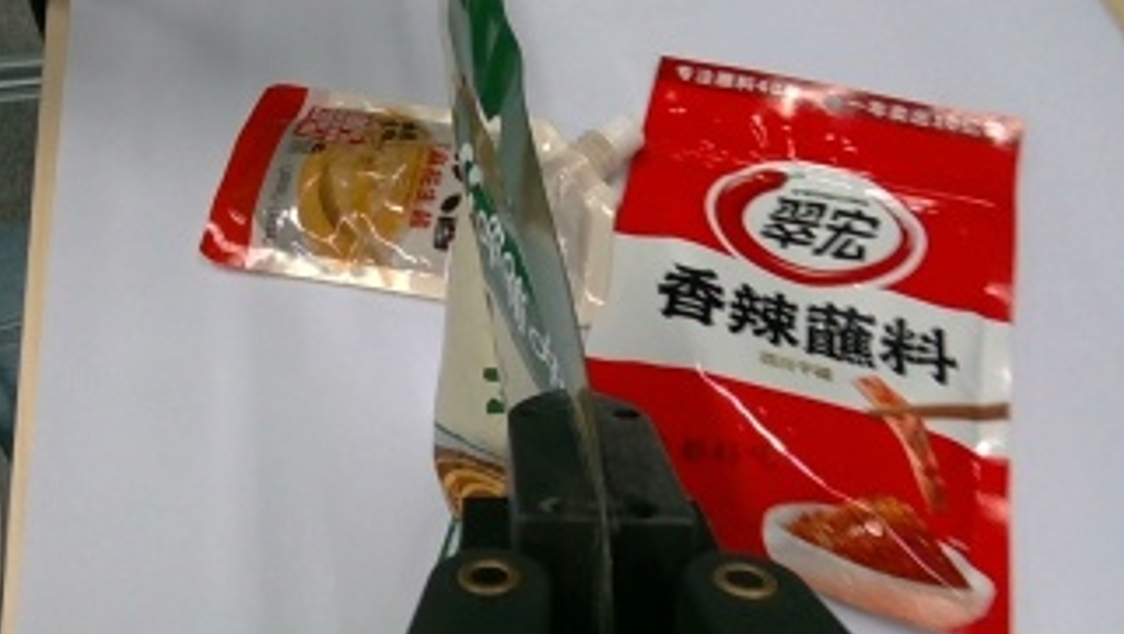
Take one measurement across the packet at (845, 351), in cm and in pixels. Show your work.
Actual size ~ 15.2 cm
Endpoints: (605, 306), (1008, 382)
Size in the image = sqrt((1008 - 605)**2 + (382 - 306)**2) = 410 px
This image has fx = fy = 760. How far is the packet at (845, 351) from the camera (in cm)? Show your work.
Depth = focal length * actual size / size in the image = 760 * 15.2 / 410 = 28.2 cm
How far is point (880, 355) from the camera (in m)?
0.282
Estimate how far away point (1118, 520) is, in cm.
27.2
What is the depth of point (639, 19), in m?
0.365
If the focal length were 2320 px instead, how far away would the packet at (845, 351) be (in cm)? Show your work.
Depth = focal length * actual size / size in the image = 2320 * 15.2 / 410 = 86.0 cm
